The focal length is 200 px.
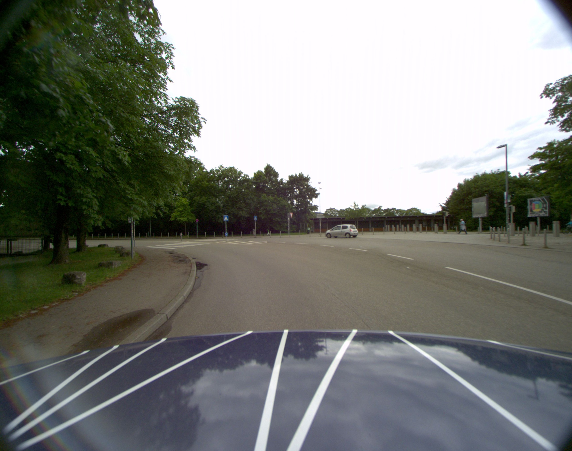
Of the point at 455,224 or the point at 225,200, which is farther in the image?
the point at 455,224

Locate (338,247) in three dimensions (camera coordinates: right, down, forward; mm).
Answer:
(3459, 1467, 13281)

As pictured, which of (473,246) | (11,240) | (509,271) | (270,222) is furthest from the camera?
(270,222)

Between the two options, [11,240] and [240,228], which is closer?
[11,240]

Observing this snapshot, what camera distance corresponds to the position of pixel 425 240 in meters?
15.7

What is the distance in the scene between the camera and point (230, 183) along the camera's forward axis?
117 ft

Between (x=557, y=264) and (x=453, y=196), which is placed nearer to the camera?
(x=557, y=264)

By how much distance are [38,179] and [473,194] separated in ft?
167

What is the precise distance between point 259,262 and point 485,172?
48625mm

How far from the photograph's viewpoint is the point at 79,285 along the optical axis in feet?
16.9

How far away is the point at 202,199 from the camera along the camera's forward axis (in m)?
33.4

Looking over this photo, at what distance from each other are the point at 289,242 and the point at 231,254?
23.7ft

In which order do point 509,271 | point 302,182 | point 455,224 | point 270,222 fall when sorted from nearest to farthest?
1. point 509,271
2. point 270,222
3. point 302,182
4. point 455,224

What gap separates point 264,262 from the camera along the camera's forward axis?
382 inches

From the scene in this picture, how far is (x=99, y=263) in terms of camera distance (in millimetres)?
9095

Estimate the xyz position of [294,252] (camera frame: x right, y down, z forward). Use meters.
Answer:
(0.50, 1.65, 12.21)

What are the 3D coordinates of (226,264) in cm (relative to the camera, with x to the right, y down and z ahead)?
(-285, 188, 977)

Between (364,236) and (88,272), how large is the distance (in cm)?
2168

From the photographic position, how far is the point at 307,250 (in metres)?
12.8

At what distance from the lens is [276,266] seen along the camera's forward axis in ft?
28.0

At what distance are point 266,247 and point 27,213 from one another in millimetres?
11953

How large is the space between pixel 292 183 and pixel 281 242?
26201 mm

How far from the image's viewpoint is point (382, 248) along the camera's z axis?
1234 cm
